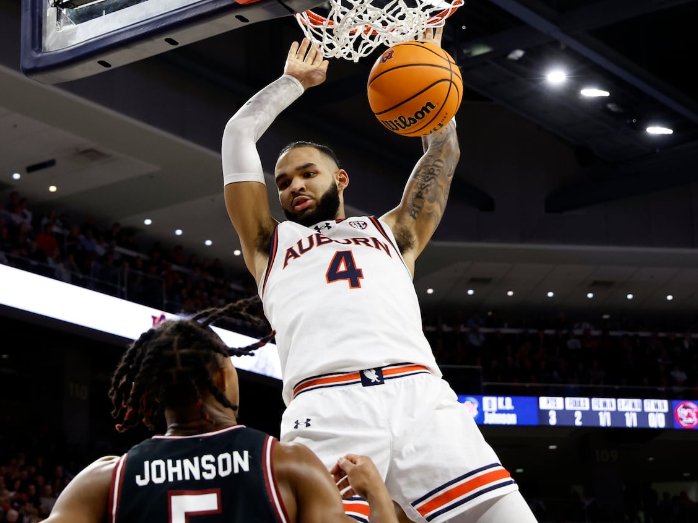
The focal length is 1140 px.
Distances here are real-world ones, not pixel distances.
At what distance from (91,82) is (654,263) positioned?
44.8ft

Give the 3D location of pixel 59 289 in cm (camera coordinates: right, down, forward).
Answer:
(-459, 44, 1781)

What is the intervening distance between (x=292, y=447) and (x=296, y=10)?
175 centimetres

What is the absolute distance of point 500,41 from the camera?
59.9ft

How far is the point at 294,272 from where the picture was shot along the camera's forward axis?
397 centimetres

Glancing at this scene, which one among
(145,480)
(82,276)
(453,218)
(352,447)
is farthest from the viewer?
(453,218)

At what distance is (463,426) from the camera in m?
3.71

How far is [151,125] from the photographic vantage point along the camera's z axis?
1853 centimetres

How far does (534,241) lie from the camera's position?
24.1 m

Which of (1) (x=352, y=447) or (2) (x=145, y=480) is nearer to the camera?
(2) (x=145, y=480)

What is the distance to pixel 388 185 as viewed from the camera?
23.0m

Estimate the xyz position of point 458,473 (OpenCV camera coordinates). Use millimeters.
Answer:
(343, 665, 3565)

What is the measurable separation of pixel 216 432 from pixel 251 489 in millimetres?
172

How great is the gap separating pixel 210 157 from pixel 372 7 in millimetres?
14916

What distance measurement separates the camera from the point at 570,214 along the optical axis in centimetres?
2448

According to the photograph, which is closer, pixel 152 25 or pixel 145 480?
pixel 145 480

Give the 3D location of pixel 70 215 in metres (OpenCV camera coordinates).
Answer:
(-5.44, -0.90, 22.01)

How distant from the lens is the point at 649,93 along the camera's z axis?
19491mm

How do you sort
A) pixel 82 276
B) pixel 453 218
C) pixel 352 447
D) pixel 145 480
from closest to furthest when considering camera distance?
pixel 145 480
pixel 352 447
pixel 82 276
pixel 453 218

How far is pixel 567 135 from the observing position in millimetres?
22402

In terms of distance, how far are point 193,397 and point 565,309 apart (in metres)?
26.8

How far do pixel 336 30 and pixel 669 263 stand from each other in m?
21.7
